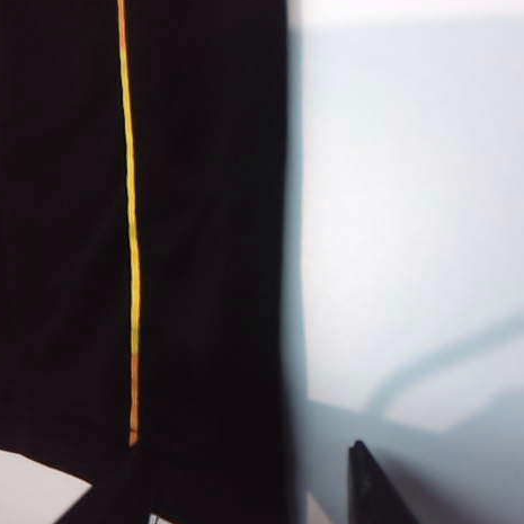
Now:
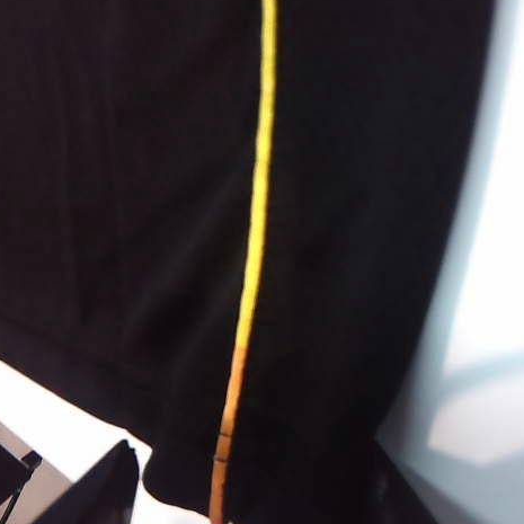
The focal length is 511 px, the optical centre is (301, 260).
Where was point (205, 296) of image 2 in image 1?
[111, 326]
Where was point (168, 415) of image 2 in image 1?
[82, 436]
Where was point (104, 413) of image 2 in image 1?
[24, 447]
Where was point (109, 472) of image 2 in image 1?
on the gripper
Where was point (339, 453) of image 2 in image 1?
[226, 442]
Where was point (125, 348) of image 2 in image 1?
[42, 382]
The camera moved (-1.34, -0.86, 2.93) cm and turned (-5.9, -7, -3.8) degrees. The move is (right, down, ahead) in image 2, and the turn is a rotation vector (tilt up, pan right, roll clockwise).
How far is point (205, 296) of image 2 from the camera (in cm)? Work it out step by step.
In image 1: (111, 326)
Lens distortion: small
With the camera's turn undone = (111, 326) rotated by (5.9, 7, 3.8) degrees = (178, 261)
Disparity in y = 261 − 296 = -35 px
Pixels from centre = 261 − 260 = 1 px
Depth = (focal length × move down − pixels from centre × move ahead) ÷ disparity = (511 × (-0.86) − 1 × 2.93) ÷ (-35) = (-439.46 − 2.93) ÷ (-35) = -442.39 ÷ (-35) = 12.6 cm
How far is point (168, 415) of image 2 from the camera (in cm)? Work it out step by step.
In image 1: (82, 436)
Lens distortion: small
With the camera's turn undone = (82, 436) rotated by (5.9, 7, 3.8) degrees = (149, 361)
Disparity in y = 361 − 415 = -54 px
Pixels from centre = 361 − 260 = 101 px
Depth = (focal length × move down − pixels from centre × move ahead) ÷ disparity = (511 × (-0.86) − 101 × 2.93) ÷ (-54) = (-439.46 − 295.93) ÷ (-54) = -735.39 ÷ (-54) = 13.6 cm
